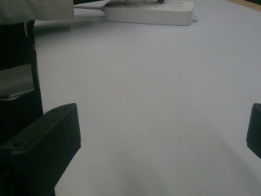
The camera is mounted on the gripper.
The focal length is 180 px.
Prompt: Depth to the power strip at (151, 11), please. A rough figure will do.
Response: 0.37 m.

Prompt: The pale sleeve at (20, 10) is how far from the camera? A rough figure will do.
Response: 0.33 m.

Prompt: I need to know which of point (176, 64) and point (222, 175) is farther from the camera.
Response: Point (176, 64).

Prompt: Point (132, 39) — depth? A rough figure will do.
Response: 0.34 m.

